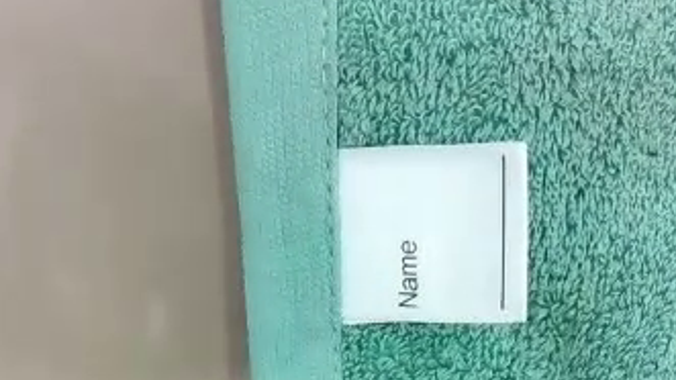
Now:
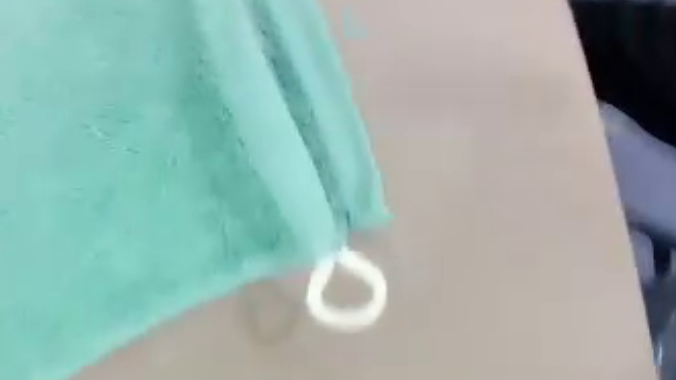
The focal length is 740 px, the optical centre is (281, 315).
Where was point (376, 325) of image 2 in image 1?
out of view
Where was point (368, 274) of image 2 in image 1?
out of view
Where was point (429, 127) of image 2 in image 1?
out of view
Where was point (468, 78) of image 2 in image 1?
out of view
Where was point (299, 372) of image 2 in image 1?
out of view
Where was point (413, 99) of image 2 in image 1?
out of view
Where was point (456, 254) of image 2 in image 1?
out of view
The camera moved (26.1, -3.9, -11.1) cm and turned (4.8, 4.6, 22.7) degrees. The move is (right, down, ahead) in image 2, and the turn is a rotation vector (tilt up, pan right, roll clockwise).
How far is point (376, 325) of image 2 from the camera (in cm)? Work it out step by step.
Same point in image 1: out of view, so can't triangulate
Depth by eye ≈ 31.4 cm
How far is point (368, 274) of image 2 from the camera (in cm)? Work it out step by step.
Same point in image 1: out of view, so can't triangulate
Depth by eye ≈ 30.6 cm
